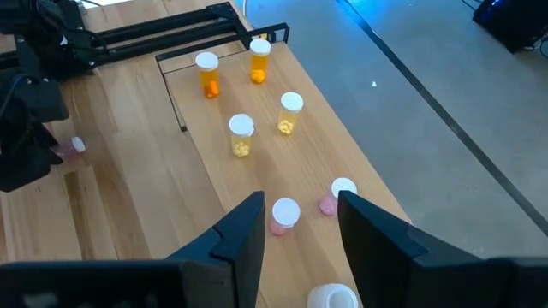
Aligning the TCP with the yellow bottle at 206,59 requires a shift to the left.
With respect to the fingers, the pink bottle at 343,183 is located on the right.
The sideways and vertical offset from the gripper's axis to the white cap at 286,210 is 0.4 cm to the left and 8.5 cm down.
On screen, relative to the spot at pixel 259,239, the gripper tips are higher.
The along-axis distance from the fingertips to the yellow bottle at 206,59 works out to 25.9 cm.
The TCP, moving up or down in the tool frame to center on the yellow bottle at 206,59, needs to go 4.6 cm up.
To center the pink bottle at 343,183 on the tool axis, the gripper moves 5.4 cm to the right and 7.1 cm down.
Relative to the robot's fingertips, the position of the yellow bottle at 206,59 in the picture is higher.
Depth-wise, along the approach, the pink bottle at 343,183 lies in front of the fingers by 15.8 cm.
